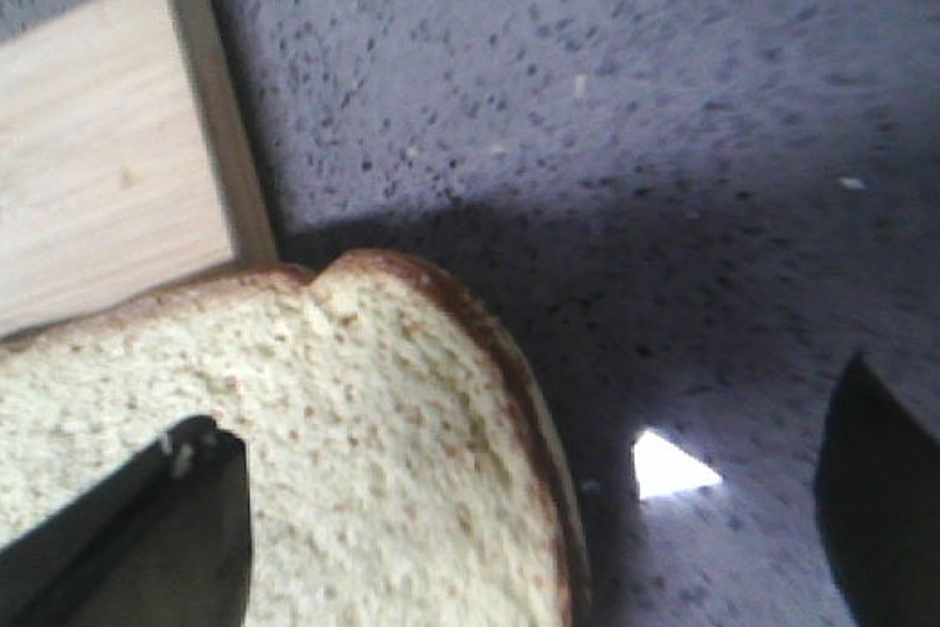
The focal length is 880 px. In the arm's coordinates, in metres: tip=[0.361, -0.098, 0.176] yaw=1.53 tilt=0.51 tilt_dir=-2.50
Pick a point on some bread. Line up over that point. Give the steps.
Bread: pixel (419, 556)
Going straight down, the gripper lands at: (636, 397)
Offset right in the image: about -0.033 m
Offset up in the image: about -0.024 m
Image right, in the arm's axes = (cos(yaw), sin(yaw)) = (cos(1.53), sin(1.53)) = (0.041, 0.999)
Image up, in the arm's axes = (-sin(yaw), cos(yaw)) = (-0.999, 0.041)
Move = offset right * image right + offset up * image up = -0.033 * (0.041, 0.999) + (-0.024) * (-0.999, 0.041) = (0.023, -0.034) m
New position = tip + move = (0.361, -0.098) + (0.023, -0.034) = (0.384, -0.132) m
Distance to move = sqrt(0.023^2 + (-0.034)^2) = 0.041 m
Already lined up (within 0.02 m)? 0.041 >= 0.02, so no
